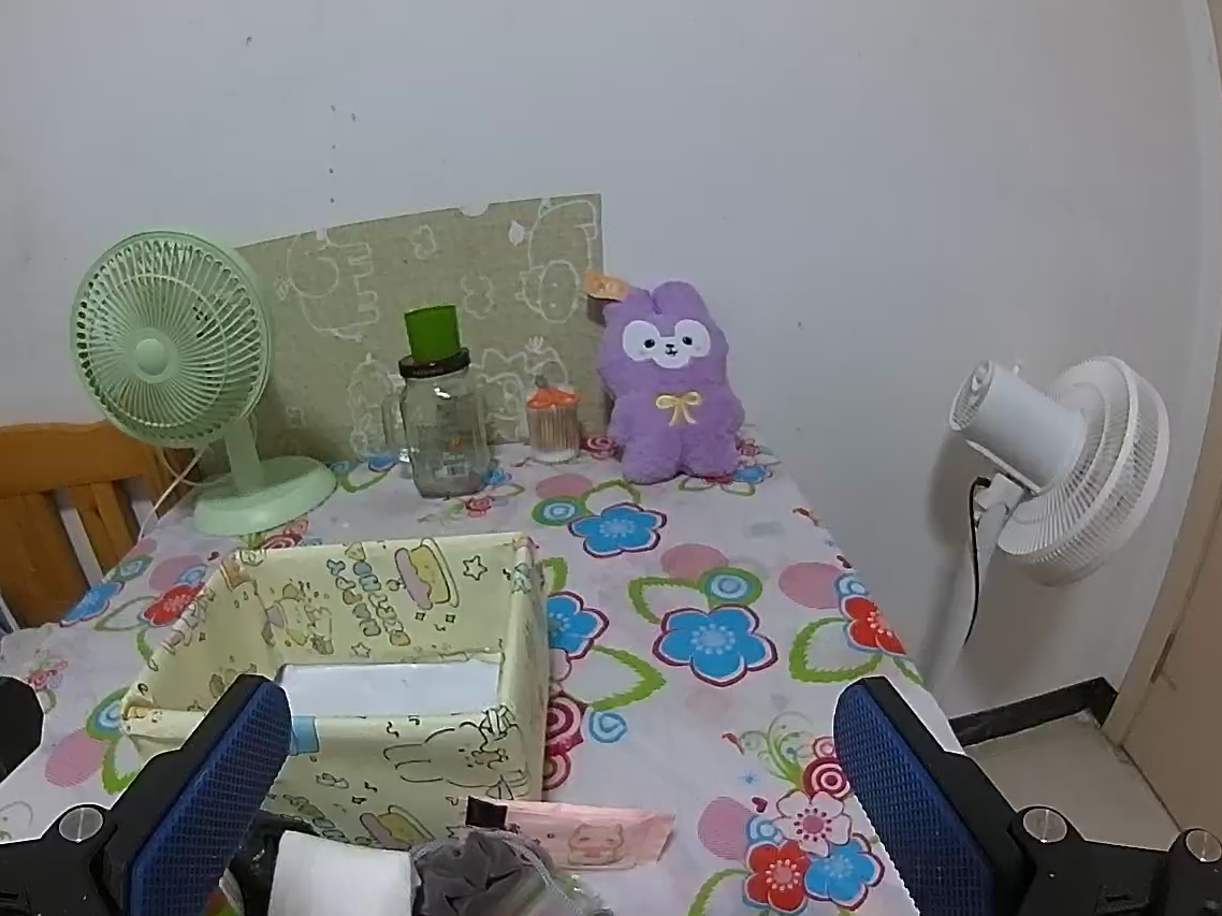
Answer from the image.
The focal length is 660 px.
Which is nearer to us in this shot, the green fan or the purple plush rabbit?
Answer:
green fan
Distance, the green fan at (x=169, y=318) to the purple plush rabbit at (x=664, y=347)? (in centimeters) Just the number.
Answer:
47.9
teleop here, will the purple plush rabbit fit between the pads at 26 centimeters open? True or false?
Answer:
true
